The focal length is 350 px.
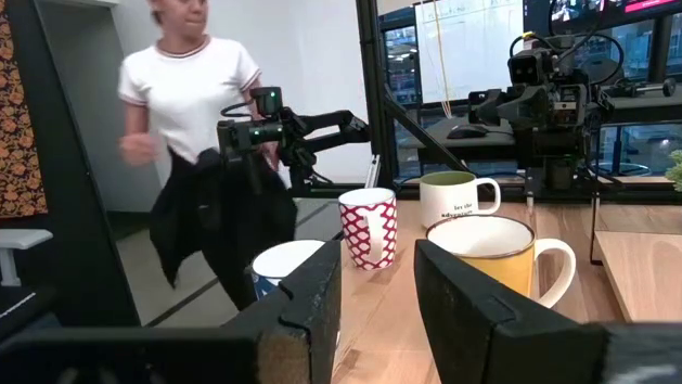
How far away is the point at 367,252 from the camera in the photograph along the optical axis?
49.8cm

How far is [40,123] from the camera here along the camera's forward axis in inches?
55.47

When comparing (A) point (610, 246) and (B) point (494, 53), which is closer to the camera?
(A) point (610, 246)

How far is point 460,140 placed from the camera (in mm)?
1083

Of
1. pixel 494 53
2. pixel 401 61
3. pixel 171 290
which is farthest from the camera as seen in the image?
pixel 401 61

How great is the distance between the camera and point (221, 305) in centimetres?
208.4

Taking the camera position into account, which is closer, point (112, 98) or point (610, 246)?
point (610, 246)

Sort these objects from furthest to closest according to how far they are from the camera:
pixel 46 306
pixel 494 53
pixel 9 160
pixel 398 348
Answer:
pixel 494 53, pixel 9 160, pixel 46 306, pixel 398 348

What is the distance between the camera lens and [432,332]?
8.8cm

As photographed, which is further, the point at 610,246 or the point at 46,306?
the point at 46,306

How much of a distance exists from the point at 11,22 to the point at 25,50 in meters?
0.097

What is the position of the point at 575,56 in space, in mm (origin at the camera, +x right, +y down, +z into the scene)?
(380, -219, 560)

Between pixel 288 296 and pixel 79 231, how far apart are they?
1847 millimetres

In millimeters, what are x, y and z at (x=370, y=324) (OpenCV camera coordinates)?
(33, 150, 397)

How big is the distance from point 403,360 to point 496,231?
0.154 m

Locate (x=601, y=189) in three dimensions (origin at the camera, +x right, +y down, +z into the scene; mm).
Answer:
(491, -5, 651)

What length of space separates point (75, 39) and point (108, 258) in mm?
3023

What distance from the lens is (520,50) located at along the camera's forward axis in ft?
1.954

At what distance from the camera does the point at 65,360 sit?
0.036m

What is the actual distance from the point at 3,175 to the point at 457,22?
3273 mm

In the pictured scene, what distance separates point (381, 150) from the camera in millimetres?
799

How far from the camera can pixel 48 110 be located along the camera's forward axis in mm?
1412

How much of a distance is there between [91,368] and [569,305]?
0.456m
